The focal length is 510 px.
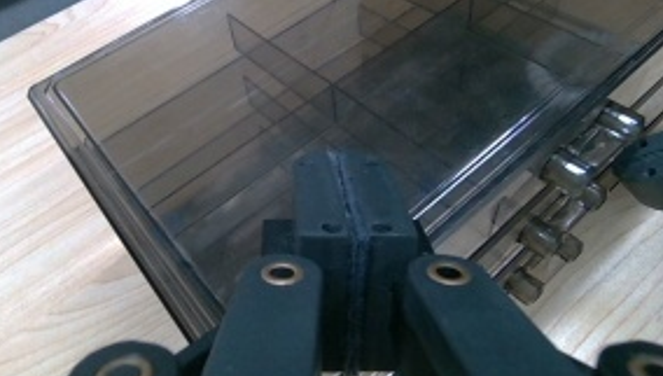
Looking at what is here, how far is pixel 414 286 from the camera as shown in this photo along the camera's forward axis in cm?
7.1

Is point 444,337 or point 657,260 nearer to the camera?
point 444,337

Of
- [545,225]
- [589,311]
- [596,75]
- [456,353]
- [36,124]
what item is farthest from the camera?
[36,124]

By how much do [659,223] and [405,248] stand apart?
0.198 meters

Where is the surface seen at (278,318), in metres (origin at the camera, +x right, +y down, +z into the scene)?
(-0.007, 0.016, 0.063)

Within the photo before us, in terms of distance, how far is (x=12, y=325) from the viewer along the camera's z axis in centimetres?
21.8

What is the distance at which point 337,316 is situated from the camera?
8.2 centimetres

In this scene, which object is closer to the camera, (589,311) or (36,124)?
(589,311)

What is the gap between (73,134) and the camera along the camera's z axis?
0.476ft

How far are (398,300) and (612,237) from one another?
184 millimetres

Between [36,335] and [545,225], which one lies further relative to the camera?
[36,335]

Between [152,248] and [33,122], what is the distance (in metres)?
0.232

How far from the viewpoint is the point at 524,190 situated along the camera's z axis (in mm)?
144

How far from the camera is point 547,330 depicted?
207 millimetres

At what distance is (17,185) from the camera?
0.265 metres

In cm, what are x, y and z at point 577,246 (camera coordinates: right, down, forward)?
(9.2, 2.2, 20.1)

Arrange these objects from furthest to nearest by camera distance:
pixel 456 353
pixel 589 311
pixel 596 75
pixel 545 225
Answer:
1. pixel 589 311
2. pixel 545 225
3. pixel 596 75
4. pixel 456 353

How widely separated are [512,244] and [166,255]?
110 millimetres

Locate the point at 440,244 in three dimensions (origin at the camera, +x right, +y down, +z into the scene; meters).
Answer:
(0.023, 0.012, 0.110)

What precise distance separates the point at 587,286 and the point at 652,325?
0.081 ft

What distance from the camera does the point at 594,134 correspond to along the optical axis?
0.491ft

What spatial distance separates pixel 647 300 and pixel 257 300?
7.84 inches

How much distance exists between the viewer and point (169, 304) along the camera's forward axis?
110 mm
